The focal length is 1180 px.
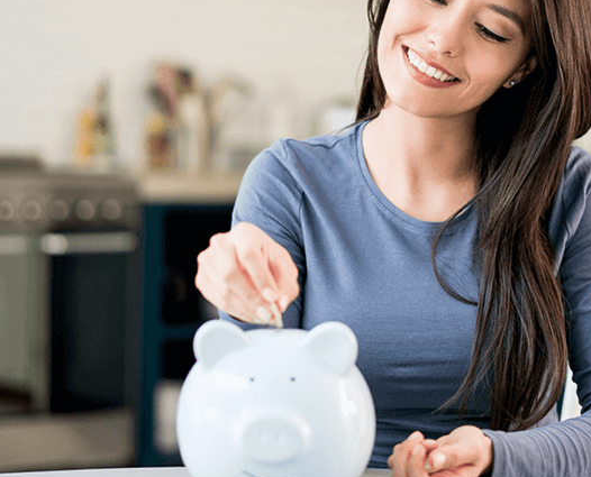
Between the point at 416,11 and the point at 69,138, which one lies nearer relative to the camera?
the point at 416,11

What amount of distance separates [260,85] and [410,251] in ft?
10.3

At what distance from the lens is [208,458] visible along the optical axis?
0.95 m

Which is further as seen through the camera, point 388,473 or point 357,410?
point 388,473

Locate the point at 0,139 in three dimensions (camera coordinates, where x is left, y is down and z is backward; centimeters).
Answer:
(101, -34, -407)

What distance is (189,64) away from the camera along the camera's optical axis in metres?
4.37

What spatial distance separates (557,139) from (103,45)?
3013 mm

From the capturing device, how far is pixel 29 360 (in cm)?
347

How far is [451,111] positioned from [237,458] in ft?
2.10

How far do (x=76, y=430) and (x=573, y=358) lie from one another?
2.40m

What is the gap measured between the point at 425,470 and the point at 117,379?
2683 millimetres

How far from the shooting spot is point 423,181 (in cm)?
152

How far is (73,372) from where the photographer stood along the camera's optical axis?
353cm

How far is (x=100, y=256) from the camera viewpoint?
11.6 ft

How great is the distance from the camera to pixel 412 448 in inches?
40.9

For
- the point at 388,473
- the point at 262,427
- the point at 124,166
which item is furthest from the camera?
the point at 124,166

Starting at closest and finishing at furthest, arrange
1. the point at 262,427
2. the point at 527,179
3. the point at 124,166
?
the point at 262,427
the point at 527,179
the point at 124,166

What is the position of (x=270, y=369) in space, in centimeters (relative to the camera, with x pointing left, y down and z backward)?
(2, 10, -93)

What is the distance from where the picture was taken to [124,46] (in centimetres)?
426

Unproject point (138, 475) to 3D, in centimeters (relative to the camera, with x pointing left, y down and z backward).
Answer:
(15, 23, -115)

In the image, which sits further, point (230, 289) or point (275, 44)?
point (275, 44)

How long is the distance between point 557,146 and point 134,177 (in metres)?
2.29

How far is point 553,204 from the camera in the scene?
1.46 metres
